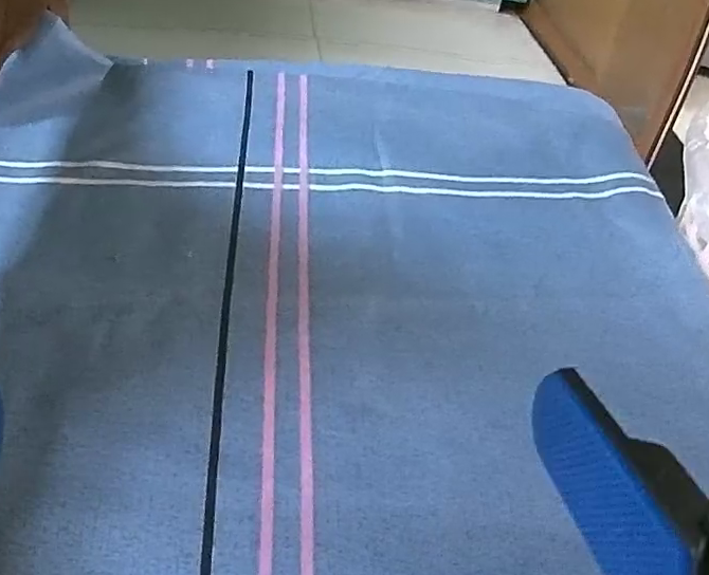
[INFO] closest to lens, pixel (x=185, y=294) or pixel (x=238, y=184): Pixel (x=185, y=294)
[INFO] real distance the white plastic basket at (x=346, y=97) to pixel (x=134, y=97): No white plastic basket in this image
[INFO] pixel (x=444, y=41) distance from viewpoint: 58.8 in
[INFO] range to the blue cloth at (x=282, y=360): 10.7 in
